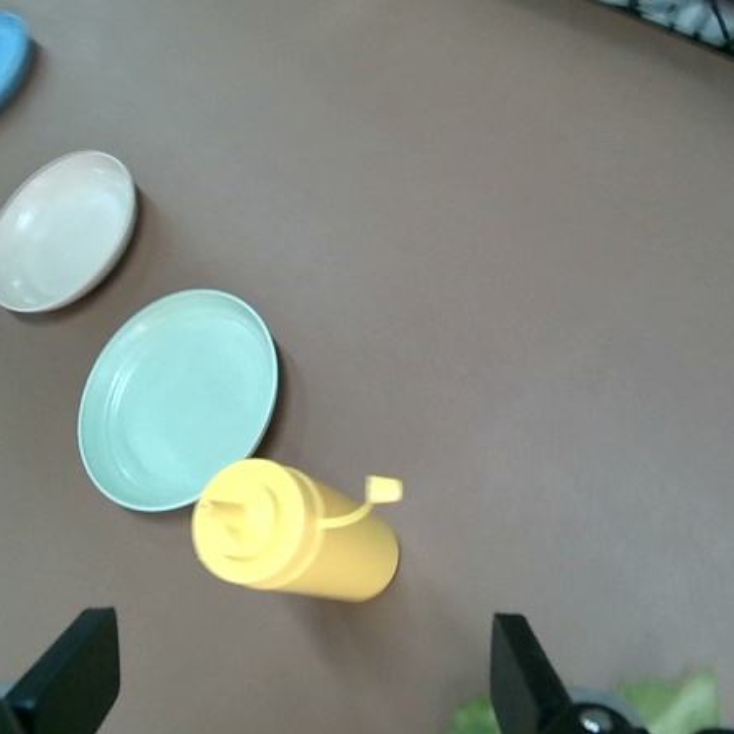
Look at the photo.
### Relative to the TCP, is the mint green plate located at (179, 398) off to the right? Return a boolean.
false

### How far must the end effector move forward until its tips are level with the yellow bottle located at (293, 531)? Use cm.
13.9 centimetres.

### Is the yellow bottle located at (293, 531) further left than the gripper is? Return a boolean.
true

### In the wrist-mounted camera's picture, how far above or below the tool's aim does the mint green plate located at (179, 398) appear? Use cm.
Jog 1.3 centimetres up.

### Please estimate how far the mint green plate located at (179, 398) lies ahead of the gripper tips along its pointing axis. Use cm.
That'd be 39.5 centimetres.

